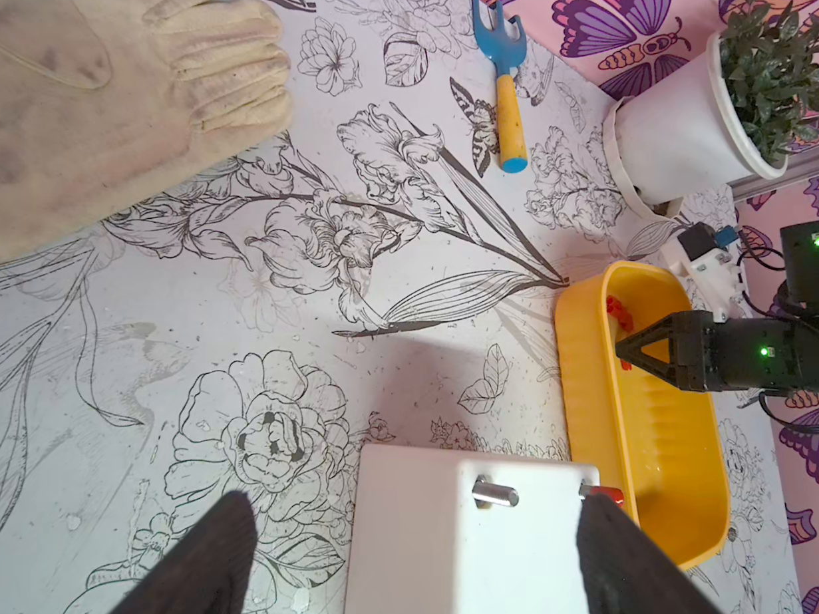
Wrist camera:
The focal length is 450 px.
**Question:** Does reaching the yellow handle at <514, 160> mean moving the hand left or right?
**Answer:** Right.

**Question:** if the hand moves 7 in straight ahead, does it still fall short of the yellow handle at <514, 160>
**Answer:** Yes.

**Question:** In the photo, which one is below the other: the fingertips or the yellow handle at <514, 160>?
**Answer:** The fingertips.

